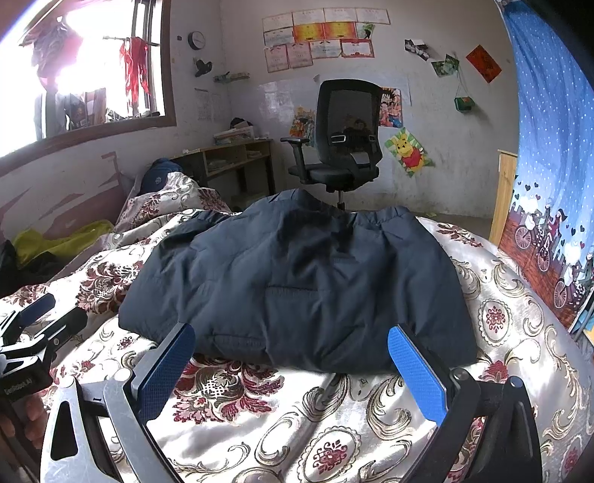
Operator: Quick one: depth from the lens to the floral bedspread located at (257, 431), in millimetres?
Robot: 198 millimetres.
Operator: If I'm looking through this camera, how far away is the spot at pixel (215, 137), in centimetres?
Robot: The spot at pixel (215, 137) sits about 171.0 centimetres away.
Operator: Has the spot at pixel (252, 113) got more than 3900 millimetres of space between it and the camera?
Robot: no
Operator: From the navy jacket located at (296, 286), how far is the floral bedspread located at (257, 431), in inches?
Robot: I get 7.2 inches.
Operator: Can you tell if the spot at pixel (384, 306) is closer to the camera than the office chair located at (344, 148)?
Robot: yes
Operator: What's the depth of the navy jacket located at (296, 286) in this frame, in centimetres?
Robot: Roughly 26.9 centimetres from the viewpoint.
